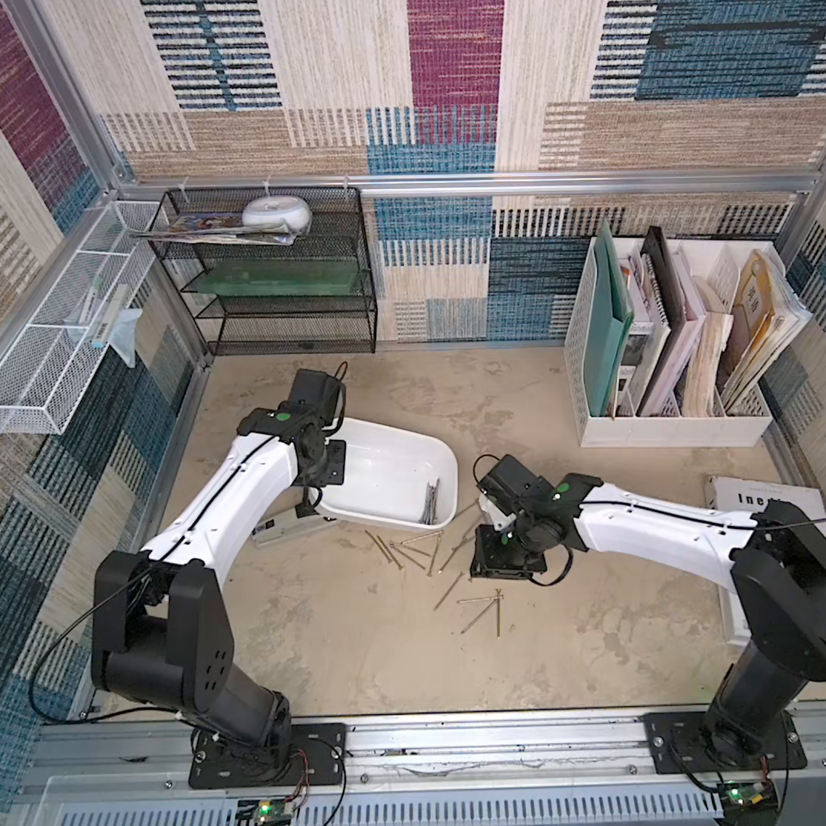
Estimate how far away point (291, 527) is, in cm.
93.7
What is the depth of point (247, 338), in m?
1.241
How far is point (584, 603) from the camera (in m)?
0.875
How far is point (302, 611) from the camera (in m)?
0.874
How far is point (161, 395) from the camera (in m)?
1.115
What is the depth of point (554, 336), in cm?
126.5
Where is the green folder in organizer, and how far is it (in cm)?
(608, 321), 83.3 cm
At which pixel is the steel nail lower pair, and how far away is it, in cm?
(498, 594), 88.6 cm
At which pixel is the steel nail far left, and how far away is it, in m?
(367, 533), 0.950 m
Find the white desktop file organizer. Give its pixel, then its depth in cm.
(658, 332), 89.4 cm
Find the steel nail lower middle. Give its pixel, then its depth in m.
(456, 580), 0.904 m
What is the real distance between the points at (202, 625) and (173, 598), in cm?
3.0
